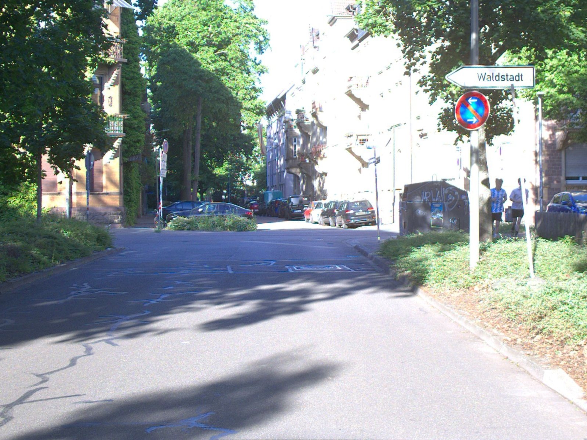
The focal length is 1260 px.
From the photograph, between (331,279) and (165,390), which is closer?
(165,390)

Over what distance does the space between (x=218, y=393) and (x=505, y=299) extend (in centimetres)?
649

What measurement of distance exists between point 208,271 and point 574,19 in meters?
9.27

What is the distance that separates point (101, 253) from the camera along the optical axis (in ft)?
103

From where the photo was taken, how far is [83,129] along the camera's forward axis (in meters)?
32.2

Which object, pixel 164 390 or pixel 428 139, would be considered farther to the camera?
pixel 428 139

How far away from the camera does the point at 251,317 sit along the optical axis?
16389mm

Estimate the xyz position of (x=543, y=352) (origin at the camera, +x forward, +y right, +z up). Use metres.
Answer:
(11.90, 2.36, -1.24)

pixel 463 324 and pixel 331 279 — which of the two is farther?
pixel 331 279

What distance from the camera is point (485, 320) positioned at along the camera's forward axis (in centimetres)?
1497

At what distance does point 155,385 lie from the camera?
34.0 feet

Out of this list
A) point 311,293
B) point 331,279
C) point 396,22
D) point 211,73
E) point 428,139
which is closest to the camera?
point 311,293

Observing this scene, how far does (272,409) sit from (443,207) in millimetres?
23394

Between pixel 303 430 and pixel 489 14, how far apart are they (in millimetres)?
15632

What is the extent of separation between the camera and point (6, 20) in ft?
75.6

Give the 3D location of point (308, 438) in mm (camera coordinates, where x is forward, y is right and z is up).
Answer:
(8226, 99, -1420)

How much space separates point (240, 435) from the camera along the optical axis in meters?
8.24

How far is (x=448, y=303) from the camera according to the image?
17.7 metres

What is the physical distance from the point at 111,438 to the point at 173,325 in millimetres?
7171

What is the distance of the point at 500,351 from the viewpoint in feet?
42.6

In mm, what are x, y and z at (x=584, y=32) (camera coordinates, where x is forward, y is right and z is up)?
(21710, 5034, 3213)

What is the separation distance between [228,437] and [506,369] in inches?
156

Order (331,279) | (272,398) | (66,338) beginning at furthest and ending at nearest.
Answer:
(331,279), (66,338), (272,398)
